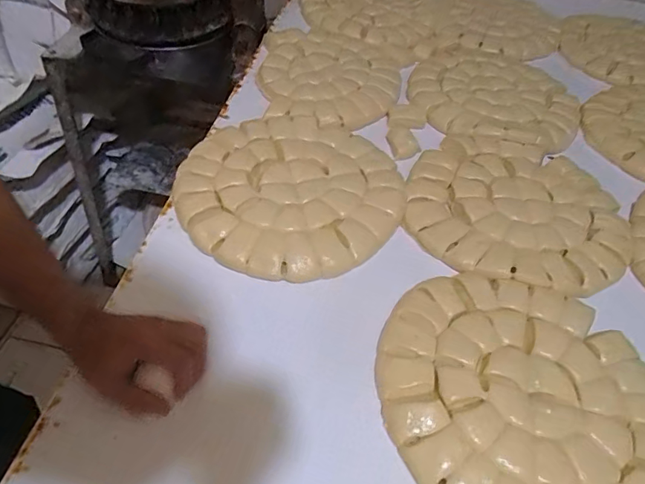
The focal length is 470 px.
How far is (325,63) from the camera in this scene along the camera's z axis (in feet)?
2.827

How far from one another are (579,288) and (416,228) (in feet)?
0.719

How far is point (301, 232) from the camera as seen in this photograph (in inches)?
24.00

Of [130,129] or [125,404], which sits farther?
[130,129]

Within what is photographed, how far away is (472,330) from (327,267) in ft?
0.624

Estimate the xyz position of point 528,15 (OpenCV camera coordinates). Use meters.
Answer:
(0.472, -0.520, 1.069)

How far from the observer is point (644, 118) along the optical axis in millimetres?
838

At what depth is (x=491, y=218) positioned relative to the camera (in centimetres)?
64.5

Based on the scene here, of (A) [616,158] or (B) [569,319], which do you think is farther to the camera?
(A) [616,158]

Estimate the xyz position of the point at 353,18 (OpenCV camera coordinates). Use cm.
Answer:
(6.8, -48.0, 100.8)

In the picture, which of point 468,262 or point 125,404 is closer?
point 125,404

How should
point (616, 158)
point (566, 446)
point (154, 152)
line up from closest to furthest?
point (566, 446), point (616, 158), point (154, 152)

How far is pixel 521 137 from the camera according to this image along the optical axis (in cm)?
77.4

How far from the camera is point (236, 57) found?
107.2cm

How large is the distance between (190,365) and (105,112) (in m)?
1.192

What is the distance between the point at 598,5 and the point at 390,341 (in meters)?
1.307

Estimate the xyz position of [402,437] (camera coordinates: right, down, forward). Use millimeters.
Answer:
(80, 197, 471)

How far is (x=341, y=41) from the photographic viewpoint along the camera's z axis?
932mm

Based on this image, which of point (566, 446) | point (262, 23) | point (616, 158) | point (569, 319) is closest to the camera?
point (566, 446)

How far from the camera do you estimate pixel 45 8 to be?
118.7cm

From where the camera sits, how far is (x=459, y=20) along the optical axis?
105.3 cm

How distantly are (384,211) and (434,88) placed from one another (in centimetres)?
32.4

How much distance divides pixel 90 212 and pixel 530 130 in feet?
3.723
